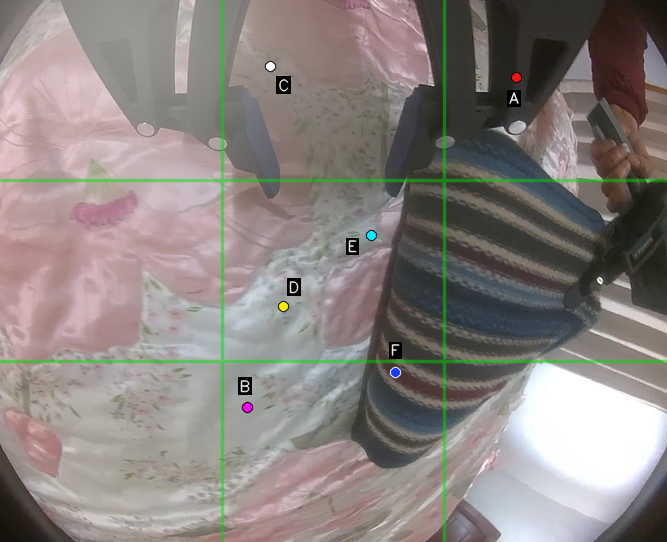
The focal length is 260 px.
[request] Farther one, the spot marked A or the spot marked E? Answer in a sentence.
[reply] Of the spot marked A and the spot marked E, the more remote from the camera is the spot marked E.
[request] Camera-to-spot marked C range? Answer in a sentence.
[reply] The spot marked C is at a depth of 0.108 m.
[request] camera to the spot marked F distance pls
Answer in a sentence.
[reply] Looking through the camera, the spot marked F is about 0.167 m away.
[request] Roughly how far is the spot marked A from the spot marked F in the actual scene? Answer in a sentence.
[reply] The straight-line distance between the spot marked A and the spot marked F is 0.182 m.
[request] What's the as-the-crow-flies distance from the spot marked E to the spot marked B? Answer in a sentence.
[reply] The spot marked E and the spot marked B are 0.158 m apart.
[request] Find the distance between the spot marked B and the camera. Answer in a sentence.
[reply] From the viewpoint of this photo, the spot marked B is 0.156 m away.
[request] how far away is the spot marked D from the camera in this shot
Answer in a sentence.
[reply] Measured from the camera, the spot marked D is 0.158 m away.
